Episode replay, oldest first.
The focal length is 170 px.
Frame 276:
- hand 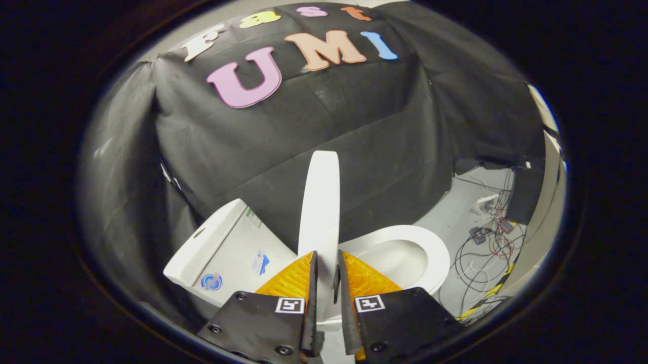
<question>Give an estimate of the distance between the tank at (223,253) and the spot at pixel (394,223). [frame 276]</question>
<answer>Close to 33 inches.</answer>
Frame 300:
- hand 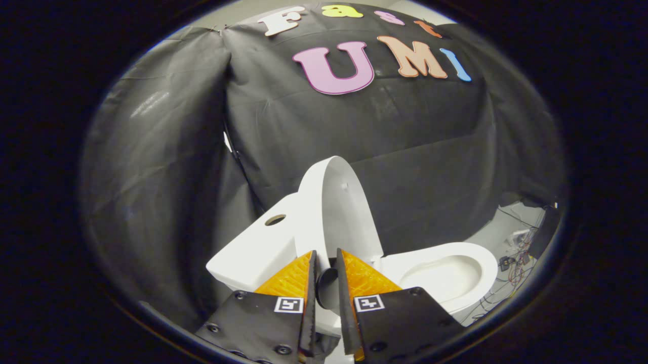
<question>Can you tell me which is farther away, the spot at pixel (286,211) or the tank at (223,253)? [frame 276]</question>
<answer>The farther one is the spot at pixel (286,211).</answer>
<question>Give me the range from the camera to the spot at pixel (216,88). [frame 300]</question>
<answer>Roughly 15 inches.</answer>
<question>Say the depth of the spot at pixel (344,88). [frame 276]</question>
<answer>23 inches or so.</answer>
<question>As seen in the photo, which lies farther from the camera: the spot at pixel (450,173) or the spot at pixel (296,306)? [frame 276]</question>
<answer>The spot at pixel (450,173), it's more distant.</answer>
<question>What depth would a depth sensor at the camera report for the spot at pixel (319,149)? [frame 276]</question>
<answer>25 inches.</answer>
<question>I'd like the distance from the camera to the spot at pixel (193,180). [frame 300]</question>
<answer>It's 13 inches away.</answer>
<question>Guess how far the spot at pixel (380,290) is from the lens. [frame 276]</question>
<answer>About 3 inches from the camera.</answer>
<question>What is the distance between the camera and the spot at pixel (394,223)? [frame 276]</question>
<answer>Somewhere near 34 inches.</answer>
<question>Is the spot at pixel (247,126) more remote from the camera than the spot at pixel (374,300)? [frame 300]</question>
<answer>yes</answer>
